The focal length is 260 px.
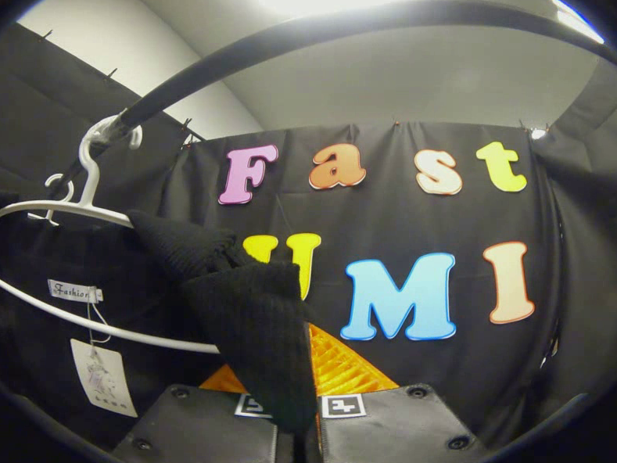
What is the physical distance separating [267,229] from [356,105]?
2.098 m

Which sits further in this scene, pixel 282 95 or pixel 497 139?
pixel 282 95

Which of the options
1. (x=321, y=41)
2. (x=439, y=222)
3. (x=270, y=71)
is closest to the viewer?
(x=321, y=41)

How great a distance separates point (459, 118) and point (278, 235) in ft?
8.410

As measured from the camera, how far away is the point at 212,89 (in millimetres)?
1979

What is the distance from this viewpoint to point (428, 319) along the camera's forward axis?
597 millimetres

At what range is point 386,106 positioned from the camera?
2.205 metres

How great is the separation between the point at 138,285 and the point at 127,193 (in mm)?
1060

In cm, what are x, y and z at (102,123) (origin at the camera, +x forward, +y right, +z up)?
(13.7, -17.1, 10.0)

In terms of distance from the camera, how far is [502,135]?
0.745 meters

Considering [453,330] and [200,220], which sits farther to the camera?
[200,220]

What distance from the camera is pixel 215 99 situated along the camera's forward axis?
2.056m

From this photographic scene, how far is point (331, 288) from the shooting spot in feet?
2.440

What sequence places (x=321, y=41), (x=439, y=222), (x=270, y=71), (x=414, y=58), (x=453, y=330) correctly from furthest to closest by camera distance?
(x=270, y=71) > (x=414, y=58) > (x=439, y=222) > (x=453, y=330) > (x=321, y=41)

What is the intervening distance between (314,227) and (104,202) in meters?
0.885

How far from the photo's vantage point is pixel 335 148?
974 millimetres

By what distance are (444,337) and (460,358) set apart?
9.4cm

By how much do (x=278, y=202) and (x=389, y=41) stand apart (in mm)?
1884

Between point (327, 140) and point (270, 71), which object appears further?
point (270, 71)

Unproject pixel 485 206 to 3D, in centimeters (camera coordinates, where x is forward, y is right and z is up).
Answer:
(66.0, 57.1, 8.0)

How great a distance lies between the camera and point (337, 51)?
5.267 ft

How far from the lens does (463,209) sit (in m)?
0.687

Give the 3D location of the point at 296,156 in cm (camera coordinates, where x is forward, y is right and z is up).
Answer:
(101.1, -4.8, 35.5)
